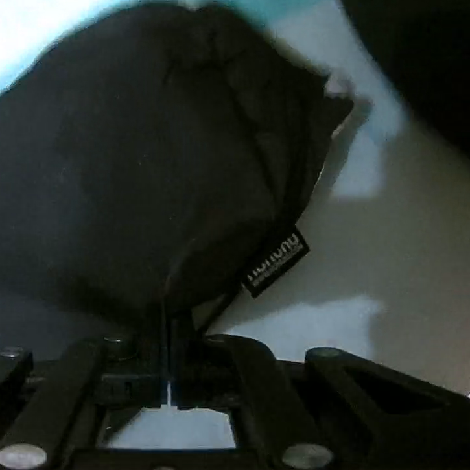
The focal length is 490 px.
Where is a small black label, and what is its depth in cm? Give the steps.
Location: (275, 262)
Opposite edges: (247, 291), (304, 236)
Apparent size = sqrt((304 - 247)^2 + (291 - 236)^2) = 79 px
Real size: about 3.2 cm
Depth = focal length * real size / apparent size = 490 * 3.2 / 79 = 19.8 cm
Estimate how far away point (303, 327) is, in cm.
17.6
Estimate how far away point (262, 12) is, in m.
0.267
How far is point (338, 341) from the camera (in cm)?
17.0
